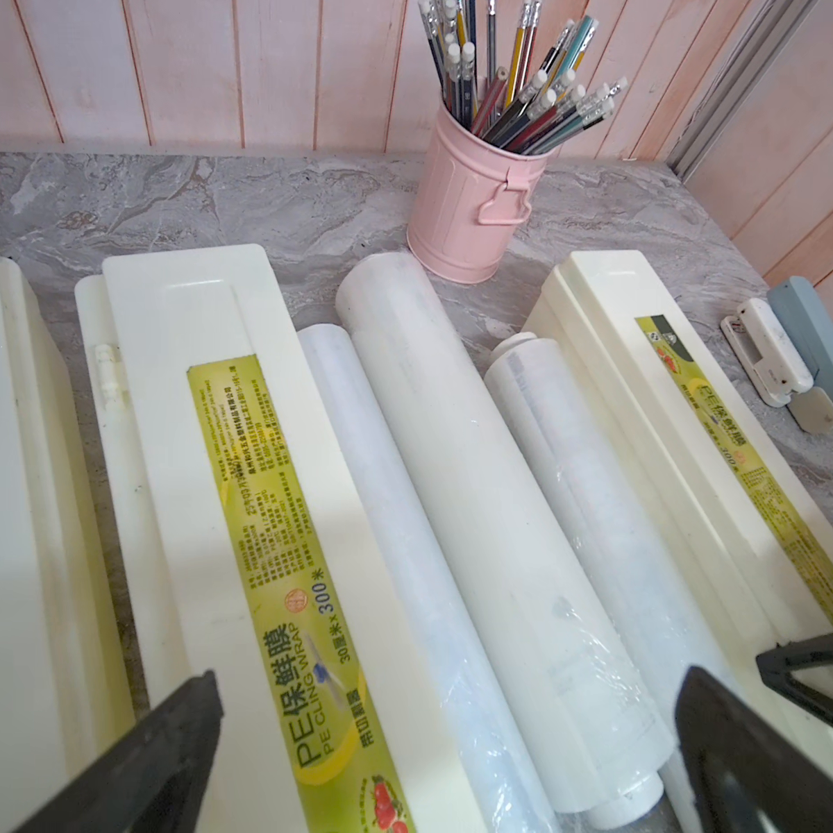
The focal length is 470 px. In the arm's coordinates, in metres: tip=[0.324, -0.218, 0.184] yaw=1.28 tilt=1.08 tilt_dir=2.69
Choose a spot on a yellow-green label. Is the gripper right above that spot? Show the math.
Yellow-green label: pixel (339, 756)
Where the gripper would land: (378, 718)
Offset right in the picture ≈ -0.012 m
Offset up in the picture ≈ -0.010 m
Picture right, in the arm's axes = (cos(yaw), sin(yaw)) = (cos(1.28), sin(1.28)) = (0.287, 0.958)
Picture up, in the arm's axes = (-sin(yaw), cos(yaw)) = (-0.958, 0.287)
Move = offset right × picture right + offset up × picture up = -0.012 × (0.287, 0.958) + (-0.010) × (-0.958, 0.287) = (0.006, -0.014) m
Target = tip + move = (0.324, -0.218) + (0.006, -0.014) = (0.330, -0.232) m
Distance to move = √(0.006² + (-0.014)²) = 0.015 m
Lined up (within 0.02 m)? 0.015 < 0.02, so yes
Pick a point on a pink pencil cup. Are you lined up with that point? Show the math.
Pink pencil cup: pixel (473, 200)
Where the gripper would land: (378, 718)
Offset right in the picture ≈ 0.048 m
Offset up in the picture ≈ 0.317 m
Picture right, in the arm's axes = (cos(yaw), sin(yaw)) = (cos(1.28), sin(1.28)) = (0.287, 0.958)
Picture up, in the arm's axes = (-sin(yaw), cos(yaw)) = (-0.958, 0.287)
Move = offset right × picture right + offset up × picture up = 0.048 × (0.287, 0.958) + 0.317 × (-0.958, 0.287) = (-0.290, 0.137) m
Target = tip + move = (0.324, -0.218) + (-0.290, 0.137) = (0.034, -0.081) m
Distance to move = √((-0.290)² + 0.137²) = 0.321 m
Lined up (within 0.02 m)? 0.321 ≥ 0.02, so no
